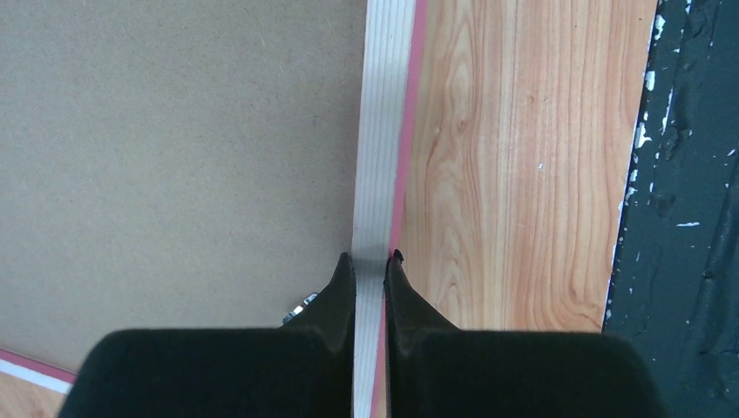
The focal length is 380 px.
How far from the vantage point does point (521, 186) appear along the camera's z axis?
181mm

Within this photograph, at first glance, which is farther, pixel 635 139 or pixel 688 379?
pixel 688 379

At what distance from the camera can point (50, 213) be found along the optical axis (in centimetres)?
23.9

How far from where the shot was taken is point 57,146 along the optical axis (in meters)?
0.216

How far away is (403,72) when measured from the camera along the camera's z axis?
113mm

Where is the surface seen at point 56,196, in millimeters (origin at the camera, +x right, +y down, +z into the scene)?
(-200, -10, 232)

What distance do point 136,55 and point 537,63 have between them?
18.8cm

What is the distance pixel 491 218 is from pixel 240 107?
136mm

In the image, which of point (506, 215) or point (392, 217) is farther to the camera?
point (506, 215)

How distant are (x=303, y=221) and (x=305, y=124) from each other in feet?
0.172

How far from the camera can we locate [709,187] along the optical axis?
166mm

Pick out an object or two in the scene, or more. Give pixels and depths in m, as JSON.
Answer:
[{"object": "pale wood strip", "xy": [383, 157], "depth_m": 0.123}]

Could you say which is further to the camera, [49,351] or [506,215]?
[49,351]

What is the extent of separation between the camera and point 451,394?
3.1 cm

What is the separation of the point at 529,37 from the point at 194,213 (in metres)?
0.193

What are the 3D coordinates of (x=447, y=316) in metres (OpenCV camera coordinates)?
(0.042, 0.061, 0.221)

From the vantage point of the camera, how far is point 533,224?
188 mm

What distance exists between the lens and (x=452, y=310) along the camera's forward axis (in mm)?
218
